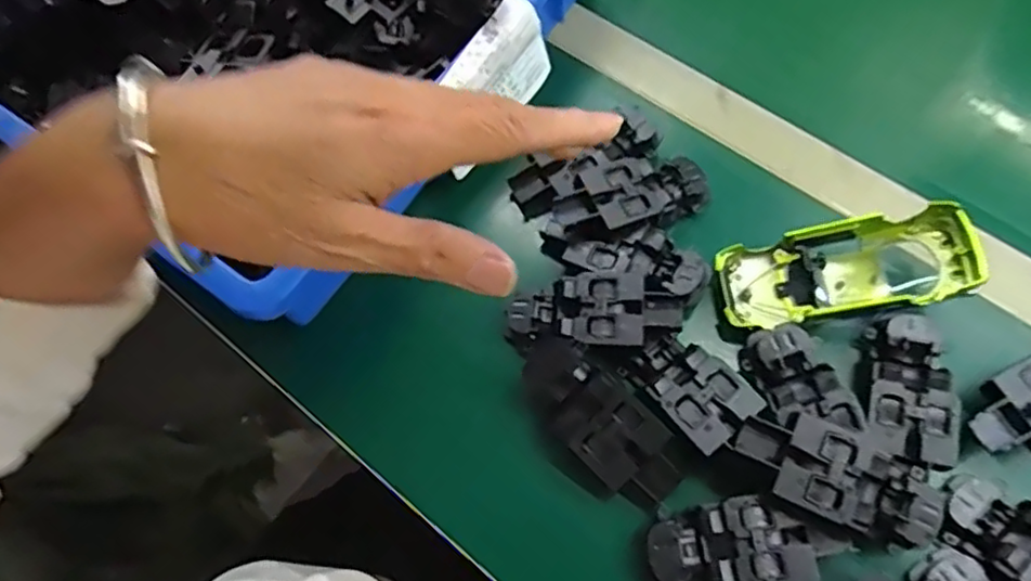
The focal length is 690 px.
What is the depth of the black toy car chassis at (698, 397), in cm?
37.6
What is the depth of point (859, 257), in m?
0.378
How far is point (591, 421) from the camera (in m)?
0.359
